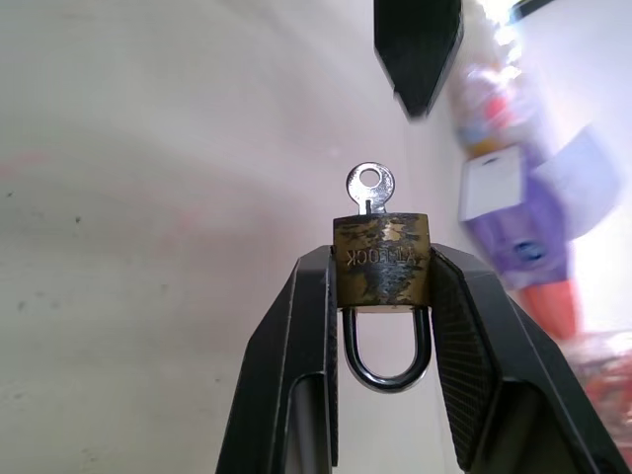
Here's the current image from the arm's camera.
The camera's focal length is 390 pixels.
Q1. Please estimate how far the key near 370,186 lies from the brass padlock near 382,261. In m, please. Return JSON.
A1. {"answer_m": 0.021}

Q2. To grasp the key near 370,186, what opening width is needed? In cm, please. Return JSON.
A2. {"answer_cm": 1.2}

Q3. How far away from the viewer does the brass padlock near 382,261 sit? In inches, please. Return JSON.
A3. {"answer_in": 3.5}

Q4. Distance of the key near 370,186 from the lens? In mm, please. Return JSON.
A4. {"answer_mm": 99}

